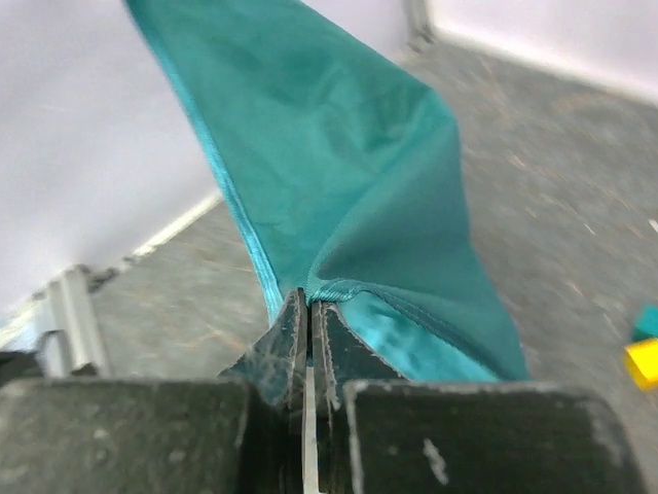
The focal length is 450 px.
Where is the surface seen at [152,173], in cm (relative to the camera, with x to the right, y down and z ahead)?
(-28.1, -11.7, 70.0)

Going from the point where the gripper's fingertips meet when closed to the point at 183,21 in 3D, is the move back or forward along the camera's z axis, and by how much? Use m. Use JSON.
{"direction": "forward", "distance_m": 0.035}

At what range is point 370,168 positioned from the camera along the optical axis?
0.679ft

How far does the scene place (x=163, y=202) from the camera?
29.04 inches

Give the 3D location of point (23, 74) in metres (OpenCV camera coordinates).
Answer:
(-0.382, -0.215, 0.540)

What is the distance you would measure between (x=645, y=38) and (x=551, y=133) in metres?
0.135

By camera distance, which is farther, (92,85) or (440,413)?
(92,85)

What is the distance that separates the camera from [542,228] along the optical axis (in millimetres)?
471

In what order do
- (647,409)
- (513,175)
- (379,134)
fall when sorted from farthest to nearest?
(513,175)
(647,409)
(379,134)

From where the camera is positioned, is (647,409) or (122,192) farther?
(122,192)

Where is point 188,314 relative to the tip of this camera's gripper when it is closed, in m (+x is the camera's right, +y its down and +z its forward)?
(-0.175, 0.070, 0.418)

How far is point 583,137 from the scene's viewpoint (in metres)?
0.527

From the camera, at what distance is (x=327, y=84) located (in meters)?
0.214

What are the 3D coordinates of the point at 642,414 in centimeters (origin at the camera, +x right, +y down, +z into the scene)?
(24.1, 12.9, 34.6)

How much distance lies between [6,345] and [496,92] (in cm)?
80.3

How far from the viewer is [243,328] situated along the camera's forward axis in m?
0.524

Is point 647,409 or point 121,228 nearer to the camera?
point 647,409

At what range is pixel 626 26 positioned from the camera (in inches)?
20.37

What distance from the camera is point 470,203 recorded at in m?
0.525

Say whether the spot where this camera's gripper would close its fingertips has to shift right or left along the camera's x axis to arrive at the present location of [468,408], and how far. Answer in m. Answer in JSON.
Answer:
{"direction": "right", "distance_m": 0.016}

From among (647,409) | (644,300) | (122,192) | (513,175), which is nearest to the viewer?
(647,409)

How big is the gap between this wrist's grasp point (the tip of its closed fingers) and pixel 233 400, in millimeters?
116

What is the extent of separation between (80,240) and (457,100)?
2.015 feet

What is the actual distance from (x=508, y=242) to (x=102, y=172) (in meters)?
0.571

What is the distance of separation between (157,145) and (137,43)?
14.8 cm

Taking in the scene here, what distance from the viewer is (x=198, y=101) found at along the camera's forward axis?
18.5 cm

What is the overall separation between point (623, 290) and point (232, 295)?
0.419 metres
